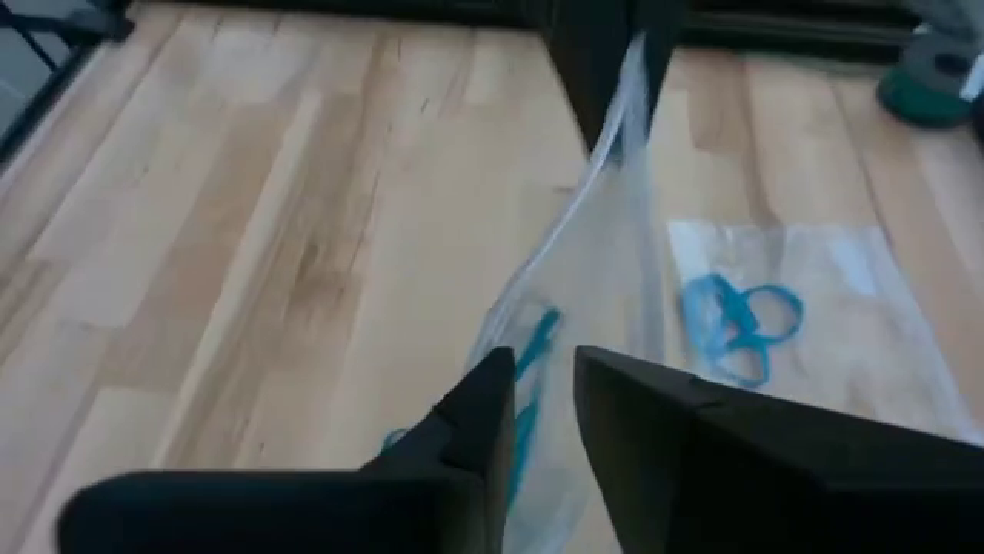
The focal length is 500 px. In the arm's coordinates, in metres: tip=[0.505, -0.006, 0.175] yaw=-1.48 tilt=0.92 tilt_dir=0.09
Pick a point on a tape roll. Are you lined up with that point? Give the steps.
Tape roll: pixel (920, 86)
Spot straight below the gripper: (510, 492)
Offset right in the image ≈ 0.314 m
Offset up in the image ≈ 0.285 m
Image right, in the arm's axes = (cos(yaw), sin(yaw)) = (cos(-1.48), sin(-1.48)) = (0.091, -0.996)
Image up, in the arm's axes = (-sin(yaw), cos(yaw)) = (0.996, 0.091)
Move = offset right · image right + offset up · image up = 0.314 · (0.091, -0.996) + 0.285 · (0.996, 0.091) = (0.312, -0.287) m
New position = tip + move = (0.505, -0.006) + (0.312, -0.287) = (0.817, -0.293) m
Distance to move = √(0.312² + (-0.287)²) = 0.424 m
Lined up (within 0.02 m)? 0.424 ≥ 0.02, so no
